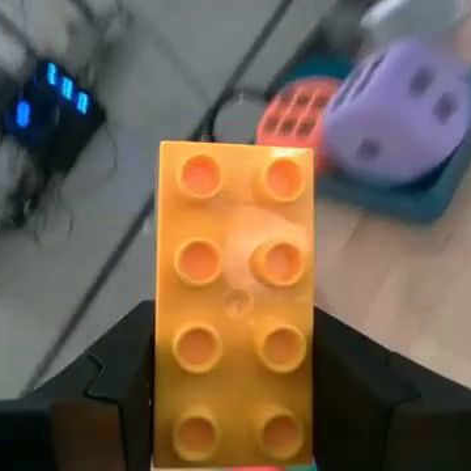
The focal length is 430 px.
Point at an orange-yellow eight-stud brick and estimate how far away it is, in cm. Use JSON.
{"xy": [236, 262], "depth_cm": 8.4}
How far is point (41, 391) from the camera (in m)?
0.062
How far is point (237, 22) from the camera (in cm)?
219.8
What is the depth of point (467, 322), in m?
0.313
